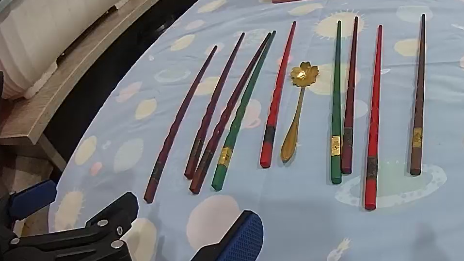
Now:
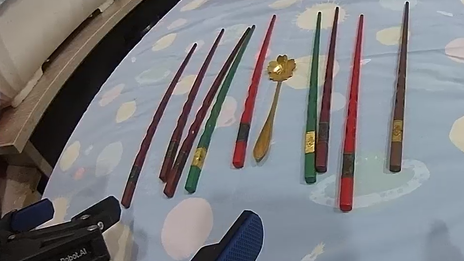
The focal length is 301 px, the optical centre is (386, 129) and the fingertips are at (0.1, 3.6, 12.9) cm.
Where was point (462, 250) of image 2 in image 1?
out of view
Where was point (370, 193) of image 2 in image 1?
[392, 195]
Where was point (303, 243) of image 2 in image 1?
[328, 239]
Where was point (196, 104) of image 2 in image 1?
[220, 104]
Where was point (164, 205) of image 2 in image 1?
[190, 201]
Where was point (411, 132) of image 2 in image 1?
[429, 139]
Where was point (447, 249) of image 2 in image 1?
[459, 248]
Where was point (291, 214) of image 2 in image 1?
[316, 212]
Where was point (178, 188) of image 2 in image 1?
[204, 185]
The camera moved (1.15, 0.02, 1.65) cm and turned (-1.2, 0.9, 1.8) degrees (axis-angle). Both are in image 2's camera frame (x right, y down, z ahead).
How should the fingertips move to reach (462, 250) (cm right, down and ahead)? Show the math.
Same point in image 1: out of view, so can't triangulate
Estimated depth ≈ 15.4 cm
Right of the camera ≈ 4.2 cm
Down from the camera ≈ 6.7 cm
From the fingertips = (right, down, depth) - fingertips = (4.2, 6.7, 15.4) - (0.1, 3.6, 12.9) = (4.1, 3.1, 2.5) cm
Is that point where the fingertips would close? no
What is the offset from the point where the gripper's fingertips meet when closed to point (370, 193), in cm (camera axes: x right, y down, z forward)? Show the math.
Same point in image 1: (392, 195)
Lens distortion: small
Corrected for the turn = (392, 195) rotated by (1.2, -0.9, -1.8) degrees = (389, 188)
Disparity in x = 389 - 370 = 19 px
Pixels from centre = 389 - 386 = 3 px
Depth = (focal length · move right - pixels from centre · move ahead) / disparity = (301 · 1.15 - 3 · 1.65) / 19 = (346.15 - 4.95) / 19 = 341.2 / 19 = 18.0 cm
Right of the camera = (x - centre x) · depth / focal length = (370 - 386) · 18.0 / 301 = -1.0 cm
Down from the camera = (y - centre y) · depth / focal length = (193 - 129) · 18.0 / 301 = 3.8 cm
From the fingertips = (right, down, depth) - fingertips = (-1.0, 3.8, 18.0) - (0.1, 3.6, 12.9) = (-1.1, 0.2, 5.1) cm
Is that point where the fingertips would close? no
